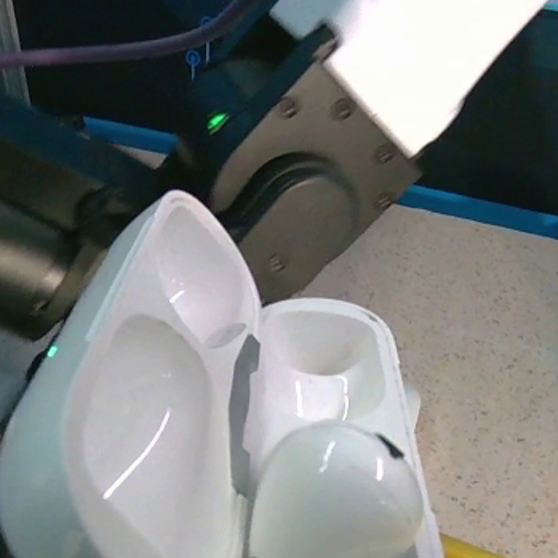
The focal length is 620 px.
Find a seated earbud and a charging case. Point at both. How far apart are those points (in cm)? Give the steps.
Seated earbud: at (339, 499), depth ~ 5.8 cm
Charging case: at (170, 387), depth ~ 6.2 cm
Gap in the image plane ~ 2.0 cm
Depth gap = 6.2 - 5.8 = 0.4 cm
Distance = sqrt(gap in the image plane**2 + depth gap**2) = sqrt(2.0**2 + 0.4**2) = 2.0 cm
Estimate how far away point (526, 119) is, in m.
0.66
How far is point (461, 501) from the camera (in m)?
0.38
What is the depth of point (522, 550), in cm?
35.8
